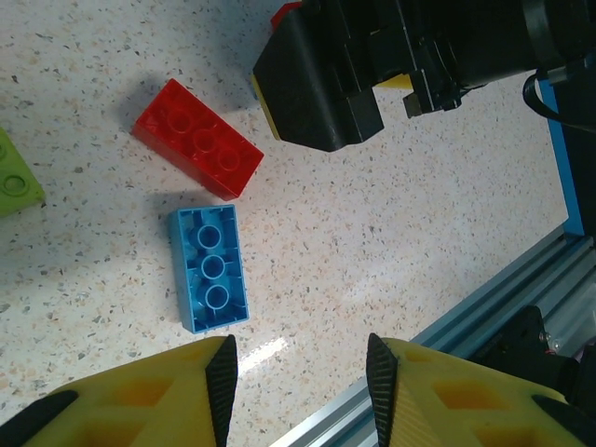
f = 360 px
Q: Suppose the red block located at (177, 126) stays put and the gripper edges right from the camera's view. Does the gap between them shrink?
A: no
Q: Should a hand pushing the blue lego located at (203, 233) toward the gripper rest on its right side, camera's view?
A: no
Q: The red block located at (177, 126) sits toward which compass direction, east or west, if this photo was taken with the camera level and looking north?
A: west
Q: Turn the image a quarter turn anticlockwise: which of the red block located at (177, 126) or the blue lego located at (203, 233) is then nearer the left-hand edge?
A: the red block
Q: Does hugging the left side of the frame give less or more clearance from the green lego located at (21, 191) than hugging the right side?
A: less
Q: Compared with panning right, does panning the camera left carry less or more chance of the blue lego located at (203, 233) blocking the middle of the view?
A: more
